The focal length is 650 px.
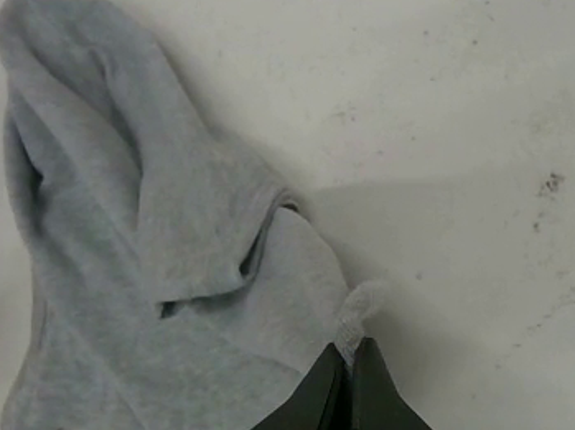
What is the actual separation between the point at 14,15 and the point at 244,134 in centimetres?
16.7

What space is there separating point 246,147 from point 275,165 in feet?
0.063

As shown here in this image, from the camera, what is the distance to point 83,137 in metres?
0.395

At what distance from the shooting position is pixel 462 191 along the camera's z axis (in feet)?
0.908

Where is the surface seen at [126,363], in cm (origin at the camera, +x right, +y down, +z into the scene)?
(-9.2, 8.6, 38.3)

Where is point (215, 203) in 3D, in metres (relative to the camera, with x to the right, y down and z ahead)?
(-0.036, -0.005, 0.338)

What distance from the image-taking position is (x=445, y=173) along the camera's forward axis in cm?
28.4

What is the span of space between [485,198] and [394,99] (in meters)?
0.070

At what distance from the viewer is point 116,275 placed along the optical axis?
1.302 ft

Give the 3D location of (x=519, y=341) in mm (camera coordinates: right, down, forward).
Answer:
(93, 51, 248)

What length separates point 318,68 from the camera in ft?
1.126

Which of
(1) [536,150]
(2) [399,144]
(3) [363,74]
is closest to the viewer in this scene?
(1) [536,150]

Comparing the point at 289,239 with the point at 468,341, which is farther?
the point at 289,239

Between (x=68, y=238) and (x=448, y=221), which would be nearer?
(x=448, y=221)

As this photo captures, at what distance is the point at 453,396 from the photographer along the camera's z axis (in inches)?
10.37

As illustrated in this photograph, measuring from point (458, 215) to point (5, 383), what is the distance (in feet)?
1.243

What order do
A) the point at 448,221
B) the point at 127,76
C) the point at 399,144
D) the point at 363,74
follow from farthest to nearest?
the point at 127,76 > the point at 363,74 > the point at 399,144 > the point at 448,221

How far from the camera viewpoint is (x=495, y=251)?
0.860 feet

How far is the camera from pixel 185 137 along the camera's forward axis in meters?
0.366

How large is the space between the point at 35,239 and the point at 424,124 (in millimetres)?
260

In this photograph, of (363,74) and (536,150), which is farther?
(363,74)

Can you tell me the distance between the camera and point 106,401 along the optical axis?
0.405 m

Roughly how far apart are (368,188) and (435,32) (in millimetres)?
78
